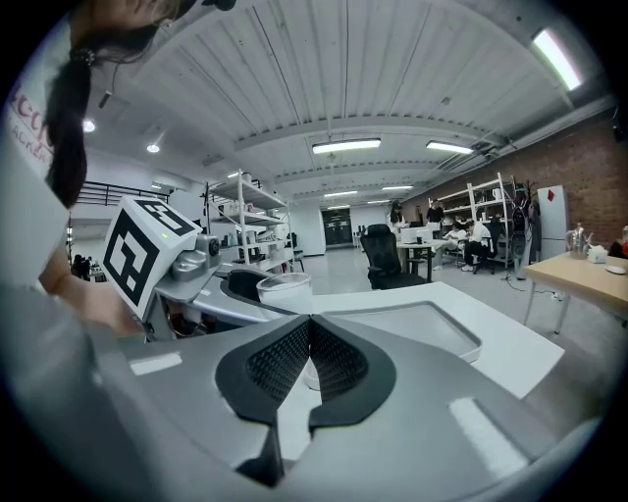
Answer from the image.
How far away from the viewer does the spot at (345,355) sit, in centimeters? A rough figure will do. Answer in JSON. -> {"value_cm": 9}
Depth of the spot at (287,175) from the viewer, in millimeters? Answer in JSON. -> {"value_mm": 3717}
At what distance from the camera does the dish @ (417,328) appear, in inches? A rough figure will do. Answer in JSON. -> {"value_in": 11}
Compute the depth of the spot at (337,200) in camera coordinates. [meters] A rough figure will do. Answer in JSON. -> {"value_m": 4.62}
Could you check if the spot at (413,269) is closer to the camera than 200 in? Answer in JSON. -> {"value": true}
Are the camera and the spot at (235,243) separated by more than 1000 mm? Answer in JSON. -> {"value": true}
